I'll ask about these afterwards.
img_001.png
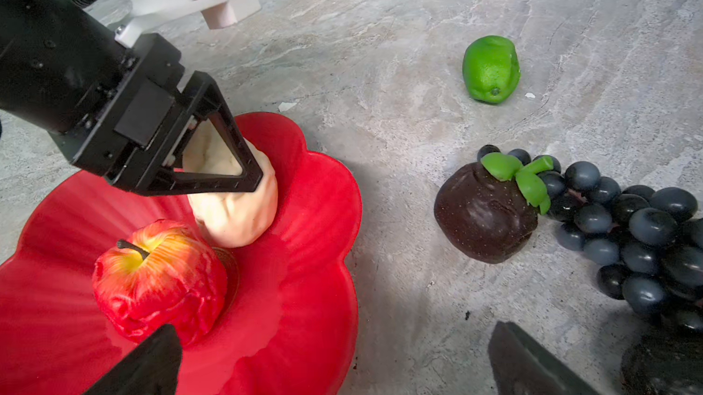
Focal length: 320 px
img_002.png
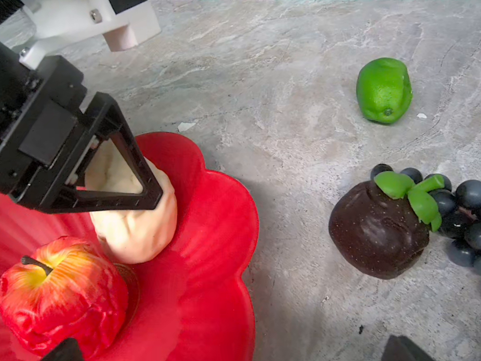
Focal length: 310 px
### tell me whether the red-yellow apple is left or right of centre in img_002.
Left.

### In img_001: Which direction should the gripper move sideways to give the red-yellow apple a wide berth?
Right.

